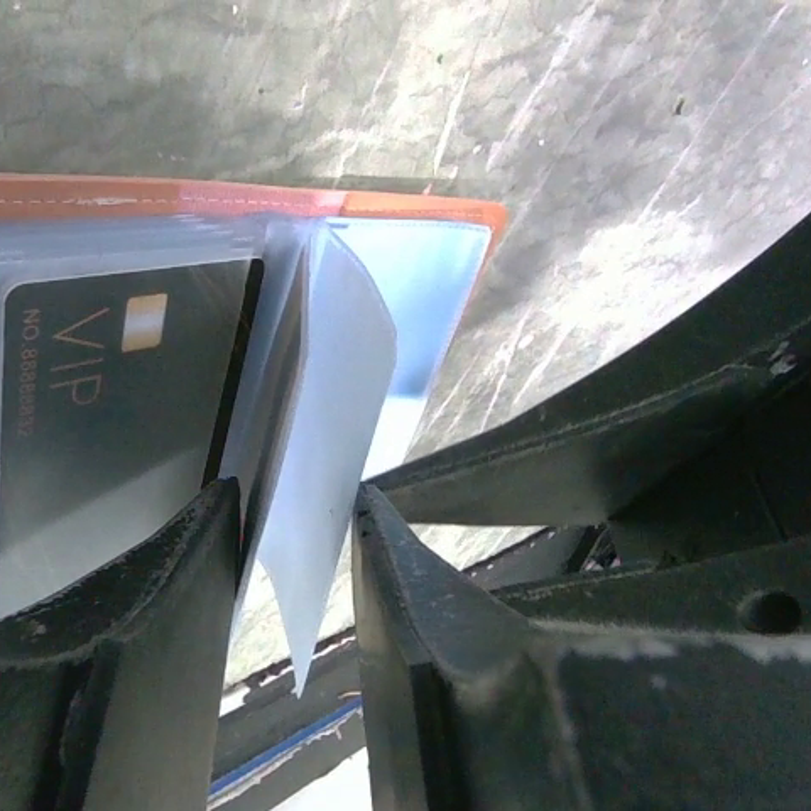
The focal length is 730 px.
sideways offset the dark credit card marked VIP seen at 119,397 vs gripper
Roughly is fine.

left 0.03 metres

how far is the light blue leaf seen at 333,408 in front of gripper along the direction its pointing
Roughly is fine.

0.02 metres

